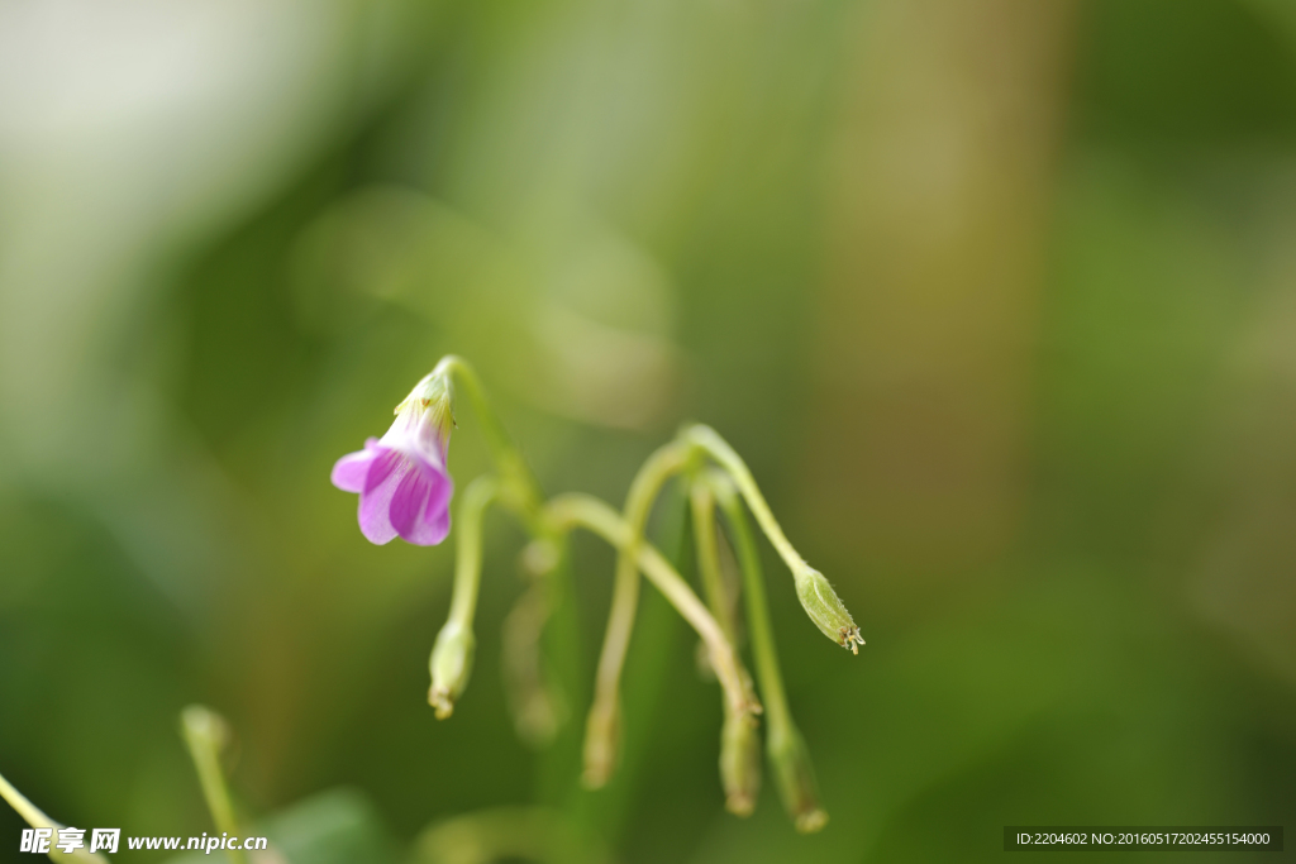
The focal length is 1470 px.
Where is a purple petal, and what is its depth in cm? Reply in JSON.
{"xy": [381, 495], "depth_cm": 10.6}
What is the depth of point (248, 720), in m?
0.17
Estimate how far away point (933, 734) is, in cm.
16.5
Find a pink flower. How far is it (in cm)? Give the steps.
Pixel: (406, 471)
Edges: (385, 542), (433, 373)
Size in the image = sqrt((433 - 385)^2 + (542 - 373)^2) = 176 px
True size: about 1.2 cm
Distance from the camera = focal length * true size / size in the image = 1470 * 1.2 / 176 = 10.0 cm
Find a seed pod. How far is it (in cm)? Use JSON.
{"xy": [741, 763], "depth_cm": 11.6}
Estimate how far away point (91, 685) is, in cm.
16.9
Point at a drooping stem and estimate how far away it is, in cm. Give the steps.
Pixel: (768, 669)
Edges: (722, 473), (808, 830)
Size in the image = sqrt((808 - 722)^2 + (830 - 473)^2) = 367 px
True size: about 2.9 cm
Distance from the camera = focal length * true size / size in the image = 1470 * 2.9 / 367 = 11.6 cm
